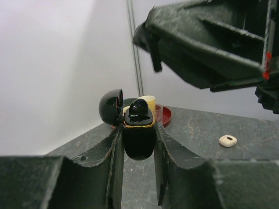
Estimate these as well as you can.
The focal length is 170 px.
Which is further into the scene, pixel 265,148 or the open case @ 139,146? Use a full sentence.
Of the two, pixel 265,148 and the open case @ 139,146, the farther is pixel 265,148.
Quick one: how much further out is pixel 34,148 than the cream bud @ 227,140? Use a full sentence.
The camera's distance to pixel 34,148 is greater than its distance to the cream bud @ 227,140 by 10.9 centimeters.
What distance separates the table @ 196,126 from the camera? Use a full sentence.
The distance from the camera to the table @ 196,126 is 71.0 centimeters.
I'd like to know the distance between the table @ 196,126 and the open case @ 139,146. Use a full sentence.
The distance of the table @ 196,126 from the open case @ 139,146 is about 64.1 centimeters.
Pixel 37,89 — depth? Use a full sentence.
Pixel 37,89 sits 64.7 centimeters from the camera.
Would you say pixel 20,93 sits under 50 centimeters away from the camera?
no
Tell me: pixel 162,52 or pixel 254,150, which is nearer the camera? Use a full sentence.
Pixel 162,52 and pixel 254,150 differ in depth, and the closer of them is pixel 162,52.
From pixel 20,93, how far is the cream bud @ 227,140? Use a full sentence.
The estimated distance from the cream bud @ 227,140 to pixel 20,93 is 72.4 centimeters.
